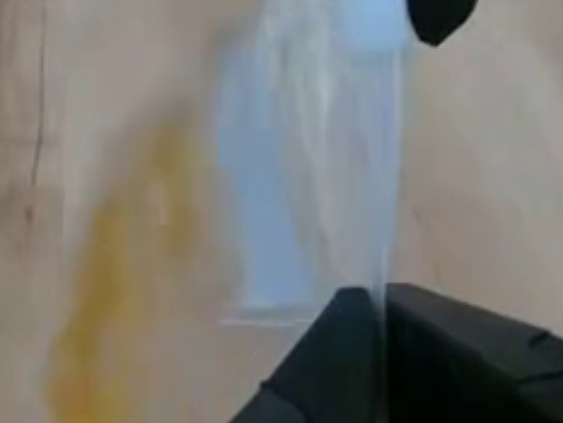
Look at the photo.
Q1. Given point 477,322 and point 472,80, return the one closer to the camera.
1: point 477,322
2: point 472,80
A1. 1

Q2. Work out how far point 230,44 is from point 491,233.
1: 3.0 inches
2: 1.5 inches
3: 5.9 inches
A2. 3

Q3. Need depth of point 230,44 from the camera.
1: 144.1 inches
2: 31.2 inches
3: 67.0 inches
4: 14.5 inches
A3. 4

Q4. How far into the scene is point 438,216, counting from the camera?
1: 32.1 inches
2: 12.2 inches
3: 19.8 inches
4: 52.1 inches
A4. 2

